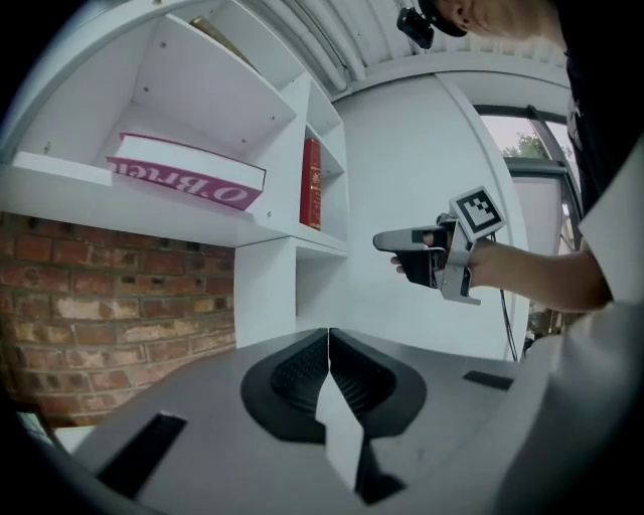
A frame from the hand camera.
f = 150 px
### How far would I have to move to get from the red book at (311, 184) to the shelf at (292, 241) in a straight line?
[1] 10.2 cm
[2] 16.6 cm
2

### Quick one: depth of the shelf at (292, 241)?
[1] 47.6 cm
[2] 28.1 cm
2

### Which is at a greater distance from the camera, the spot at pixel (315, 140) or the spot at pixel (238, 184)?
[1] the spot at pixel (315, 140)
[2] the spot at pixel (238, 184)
1

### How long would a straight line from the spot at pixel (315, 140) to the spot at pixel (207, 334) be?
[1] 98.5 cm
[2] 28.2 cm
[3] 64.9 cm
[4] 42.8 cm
3

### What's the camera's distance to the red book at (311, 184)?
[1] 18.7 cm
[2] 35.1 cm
2

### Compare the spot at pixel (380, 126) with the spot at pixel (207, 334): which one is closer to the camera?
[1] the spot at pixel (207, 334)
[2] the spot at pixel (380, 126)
1

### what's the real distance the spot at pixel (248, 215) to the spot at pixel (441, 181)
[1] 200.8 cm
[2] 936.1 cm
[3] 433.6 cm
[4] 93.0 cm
4

